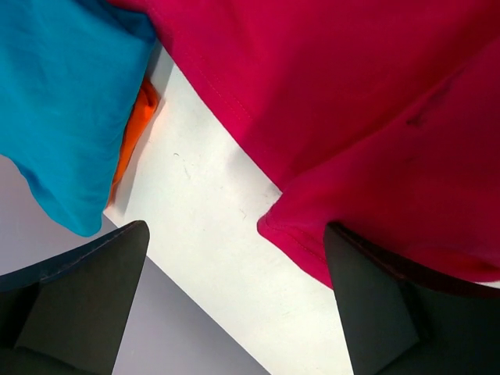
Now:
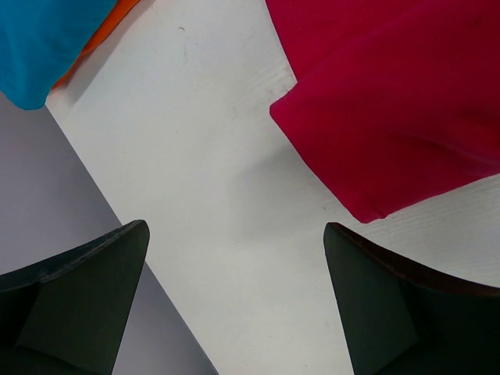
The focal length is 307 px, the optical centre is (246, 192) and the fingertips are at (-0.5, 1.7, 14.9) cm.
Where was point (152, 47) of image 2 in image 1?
[161, 169]
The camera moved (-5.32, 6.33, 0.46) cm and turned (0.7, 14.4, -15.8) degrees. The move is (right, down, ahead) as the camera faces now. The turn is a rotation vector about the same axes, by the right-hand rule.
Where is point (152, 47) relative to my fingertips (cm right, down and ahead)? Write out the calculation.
In image 1: (161, 169)
Lens distortion: small
Without the rotation = (161, 169) rotated by (-0.7, -14.4, 15.8) degrees = (81, 135)
Disparity in y = 135 - 47 = 88 px
Pixels from centre = 135 - 192 = -57 px
Depth = (focal length * move down - pixels from centre * move ahead) / disparity = (307 * 6.33 - (-57) * 0.46) / 88 = (1943.31 - (-26.22)) / 88 = 1969.53 / 88 = 22.4 cm
Right of the camera ≈ -7.0 cm
Down from the camera ≈ -10.7 cm
From the fingertips = (right, down, depth) - fingertips = (-7.0, -10.7, 22.4) - (-0.5, 1.7, 14.9) = (-6.5, -12.4, 7.5) cm
Between the fingers? no
